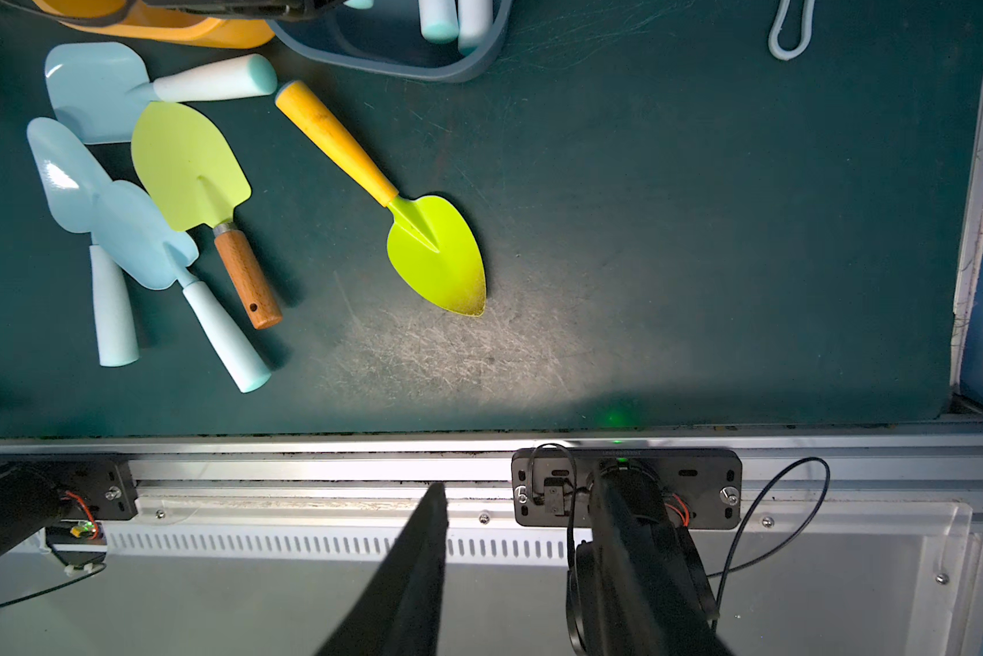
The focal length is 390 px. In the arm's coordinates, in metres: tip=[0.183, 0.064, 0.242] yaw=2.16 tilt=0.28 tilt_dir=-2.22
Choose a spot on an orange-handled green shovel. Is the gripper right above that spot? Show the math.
Orange-handled green shovel: pixel (436, 258)
Spot straight below the gripper: (545, 296)
Gap right in the image ≈ -0.092 m
Gap up in the image ≈ 0.028 m
Image right, in the arm's axes = (cos(yaw), sin(yaw)) = (cos(2.16), sin(2.16)) = (-0.556, 0.831)
Image up, in the arm's axes = (-sin(yaw), cos(yaw)) = (-0.831, -0.556)
Move = gap right · image right + gap up · image up = -0.092 · (-0.556, 0.831) + 0.028 · (-0.831, -0.556) = (0.028, -0.092) m
New position = tip + move = (0.183, 0.064) + (0.028, -0.092) = (0.211, -0.028) m
Distance to move = √(0.028² + (-0.092)²) = 0.096 m
Lined up (within 0.02 m)? 0.096 ≥ 0.02, so no
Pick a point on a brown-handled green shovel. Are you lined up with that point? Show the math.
Brown-handled green shovel: pixel (192, 167)
Spot straight below the gripper: (545, 296)
Gap right in the image ≈ -0.299 m
Gap up in the image ≈ 0.095 m
Image right, in the arm's axes = (cos(yaw), sin(yaw)) = (cos(2.16), sin(2.16)) = (-0.556, 0.831)
Image up, in the arm's axes = (-sin(yaw), cos(yaw)) = (-0.831, -0.556)
Move = gap right · image right + gap up · image up = -0.299 · (-0.556, 0.831) + 0.095 · (-0.831, -0.556) = (0.087, -0.301) m
New position = tip + move = (0.183, 0.064) + (0.087, -0.301) = (0.270, -0.237) m
Distance to move = √(0.087² + (-0.301)²) = 0.313 m
Lined up (within 0.02 m)? 0.313 ≥ 0.02, so no
